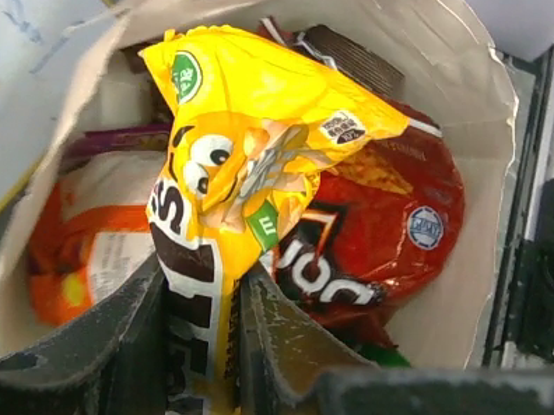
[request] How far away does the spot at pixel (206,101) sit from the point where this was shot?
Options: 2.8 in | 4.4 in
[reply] 4.4 in
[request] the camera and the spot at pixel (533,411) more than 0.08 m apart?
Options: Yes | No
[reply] No
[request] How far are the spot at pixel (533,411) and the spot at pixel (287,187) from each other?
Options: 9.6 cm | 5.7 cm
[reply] 9.6 cm
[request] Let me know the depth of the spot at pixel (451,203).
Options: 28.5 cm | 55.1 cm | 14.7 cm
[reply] 28.5 cm
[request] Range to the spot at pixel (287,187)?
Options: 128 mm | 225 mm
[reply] 128 mm
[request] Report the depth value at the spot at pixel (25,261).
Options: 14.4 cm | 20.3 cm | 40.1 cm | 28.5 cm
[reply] 28.5 cm
